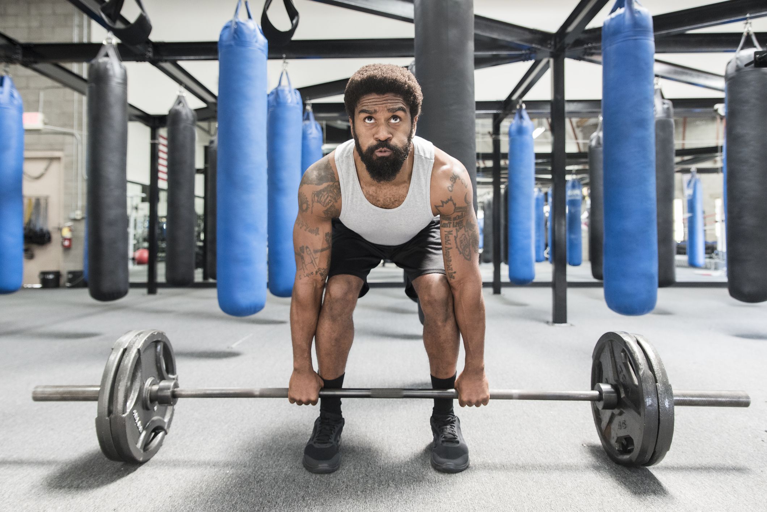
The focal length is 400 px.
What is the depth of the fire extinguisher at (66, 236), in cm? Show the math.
Edges: (67, 223), (67, 249)
Actual size ≈ 40.9 cm
Size in the image = 249 − 223 = 26 px
Depth = focal length × actual size ÷ size in the image = 400 × 40.9 ÷ 26 = 629.2 cm
